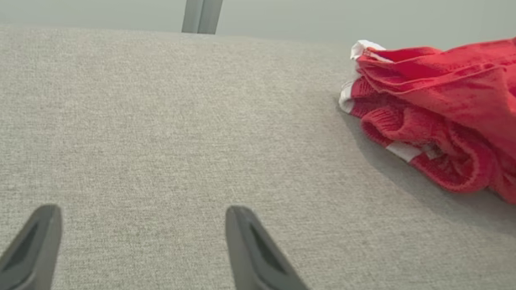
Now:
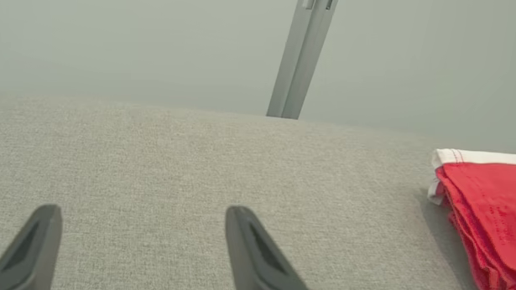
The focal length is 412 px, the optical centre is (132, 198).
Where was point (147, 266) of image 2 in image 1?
[11, 216]
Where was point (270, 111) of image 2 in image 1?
[185, 23]
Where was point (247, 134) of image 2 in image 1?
[145, 49]
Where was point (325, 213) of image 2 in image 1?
[226, 130]
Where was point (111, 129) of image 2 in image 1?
out of view
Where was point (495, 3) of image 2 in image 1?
out of view
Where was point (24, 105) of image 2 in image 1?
out of view
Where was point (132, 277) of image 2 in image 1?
out of view
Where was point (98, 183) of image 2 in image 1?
out of view
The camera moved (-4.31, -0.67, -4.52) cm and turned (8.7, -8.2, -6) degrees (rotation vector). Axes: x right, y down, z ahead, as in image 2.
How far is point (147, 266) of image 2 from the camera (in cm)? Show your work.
Match in image 1: (11, 216)
Lens distortion: small
Without the rotation = (11, 216) rotated by (-8.7, 8.2, 6) degrees = (67, 268)
Parallax in x = 67 - 147 = -80 px
Pixels from centre = 67 - 132 = -65 px
Depth = (focal length * move right - pixels from centre * move ahead) / parallax = (412 * (-4.31) - (-65) * (-4.52)) / (-80) = (-1775.72 - 293.8) / (-80) = -2069.52 / (-80) = 25.9 cm
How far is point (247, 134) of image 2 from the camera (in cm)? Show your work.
Match in image 1: (145, 49)
Lens distortion: small
Without the rotation = (145, 49) rotated by (-8.7, 8.2, 6) degrees = (215, 120)
Parallax in x = 215 - 247 = -32 px
Pixels from centre = 215 - 132 = 83 px
Depth = (focal length * move right - pixels from centre * move ahead) / parallax = (412 * (-4.31) - 83 * (-4.52)) / (-32) = (-1775.72 - (-375.16)) / (-32) = -1400.56 / (-32) = 43.8 cm
